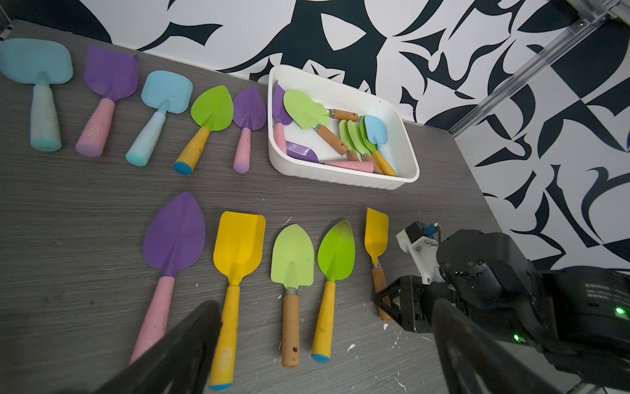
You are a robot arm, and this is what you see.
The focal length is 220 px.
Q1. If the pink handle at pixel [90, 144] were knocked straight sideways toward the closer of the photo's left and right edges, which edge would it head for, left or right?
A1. left

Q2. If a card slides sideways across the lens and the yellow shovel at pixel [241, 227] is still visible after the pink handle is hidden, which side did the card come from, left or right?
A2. left

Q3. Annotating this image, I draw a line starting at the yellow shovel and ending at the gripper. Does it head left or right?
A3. right

